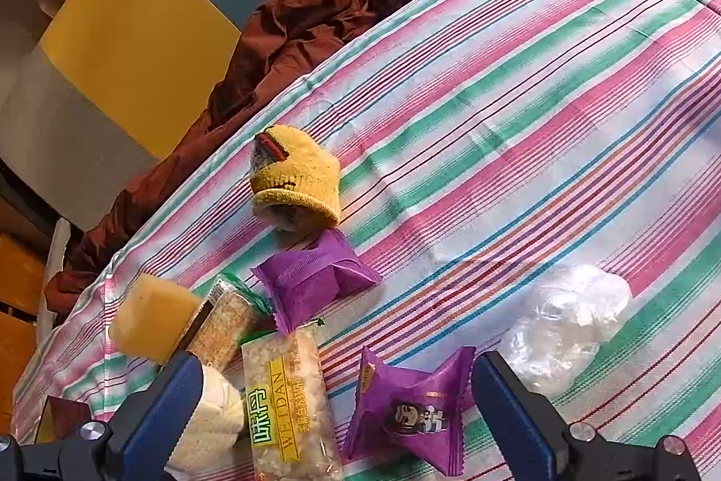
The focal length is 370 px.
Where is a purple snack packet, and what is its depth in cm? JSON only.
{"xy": [302, 280], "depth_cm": 20.0}
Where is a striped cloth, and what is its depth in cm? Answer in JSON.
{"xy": [542, 112], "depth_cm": 19.1}
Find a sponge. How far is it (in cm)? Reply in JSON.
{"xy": [149, 326], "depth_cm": 24.8}
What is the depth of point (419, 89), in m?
0.25
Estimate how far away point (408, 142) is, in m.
0.24
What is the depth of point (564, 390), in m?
0.11
